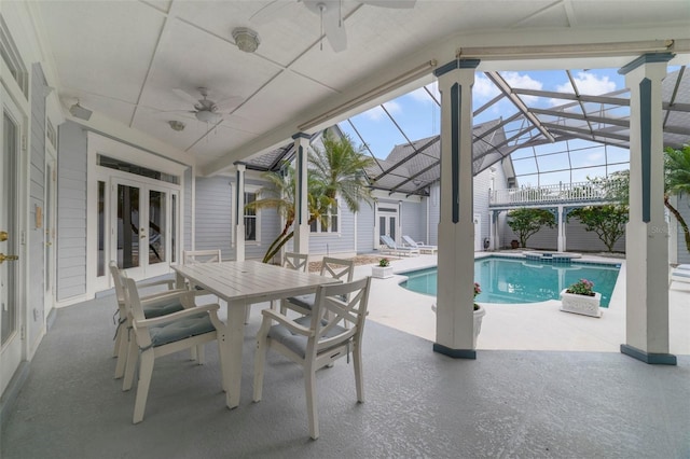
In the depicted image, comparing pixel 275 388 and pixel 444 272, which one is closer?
pixel 275 388

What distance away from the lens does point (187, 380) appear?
2.24m

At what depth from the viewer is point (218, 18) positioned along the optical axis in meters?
2.53

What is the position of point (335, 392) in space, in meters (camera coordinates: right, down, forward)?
(-0.06, 1.16, 2.07)

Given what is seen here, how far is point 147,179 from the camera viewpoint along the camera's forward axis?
19.8ft

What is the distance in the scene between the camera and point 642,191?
253 cm

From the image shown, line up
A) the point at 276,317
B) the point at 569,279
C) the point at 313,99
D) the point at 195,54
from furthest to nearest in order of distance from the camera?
the point at 569,279
the point at 313,99
the point at 195,54
the point at 276,317

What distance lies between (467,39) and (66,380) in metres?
4.31

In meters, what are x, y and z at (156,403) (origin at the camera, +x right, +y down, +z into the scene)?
(-1.25, 1.15, 1.93)

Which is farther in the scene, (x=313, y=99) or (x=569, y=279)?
(x=569, y=279)

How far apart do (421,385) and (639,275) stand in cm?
219

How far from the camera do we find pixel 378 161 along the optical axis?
38.3ft

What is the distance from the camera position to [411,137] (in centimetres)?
1006

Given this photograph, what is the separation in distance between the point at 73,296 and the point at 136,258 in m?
1.57

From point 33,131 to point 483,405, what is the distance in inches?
169

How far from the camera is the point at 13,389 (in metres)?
1.95

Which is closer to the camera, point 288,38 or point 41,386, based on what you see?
point 41,386

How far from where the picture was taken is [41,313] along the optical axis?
3029 mm

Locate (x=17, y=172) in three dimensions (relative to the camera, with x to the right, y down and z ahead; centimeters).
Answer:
(-259, -45, 231)

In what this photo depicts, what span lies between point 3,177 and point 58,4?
57.2 inches

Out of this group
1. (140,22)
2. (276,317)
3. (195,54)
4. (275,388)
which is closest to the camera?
(276,317)

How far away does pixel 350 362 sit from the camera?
254cm

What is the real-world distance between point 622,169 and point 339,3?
15.2 m
